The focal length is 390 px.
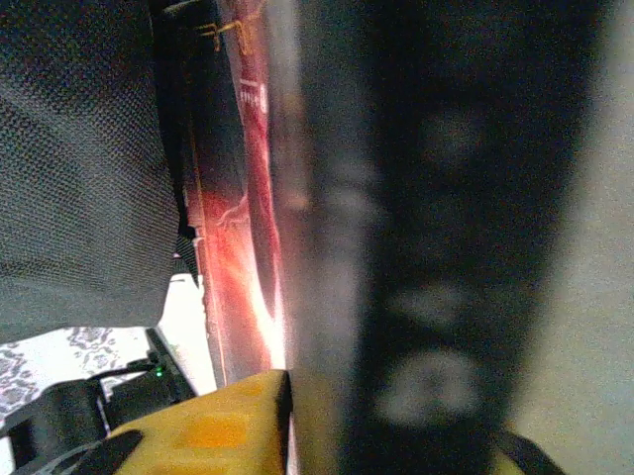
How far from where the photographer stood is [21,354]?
24.44 inches

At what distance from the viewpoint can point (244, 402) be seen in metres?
0.074

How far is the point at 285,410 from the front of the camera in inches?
3.07

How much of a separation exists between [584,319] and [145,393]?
44.7 cm

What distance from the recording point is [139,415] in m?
0.406

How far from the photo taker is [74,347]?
0.676 meters

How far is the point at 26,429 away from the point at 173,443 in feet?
1.364

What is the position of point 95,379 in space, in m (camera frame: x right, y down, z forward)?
(-0.238, 0.148, 0.415)

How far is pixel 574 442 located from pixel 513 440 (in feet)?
0.075

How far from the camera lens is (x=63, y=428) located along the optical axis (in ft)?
1.191

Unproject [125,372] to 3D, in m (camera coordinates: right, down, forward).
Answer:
(-0.216, 0.148, 0.436)

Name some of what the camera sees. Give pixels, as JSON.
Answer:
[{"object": "red cover", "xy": [245, 201]}]

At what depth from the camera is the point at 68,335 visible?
668 mm

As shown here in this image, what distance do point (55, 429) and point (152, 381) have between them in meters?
0.093

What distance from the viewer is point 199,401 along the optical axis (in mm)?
74
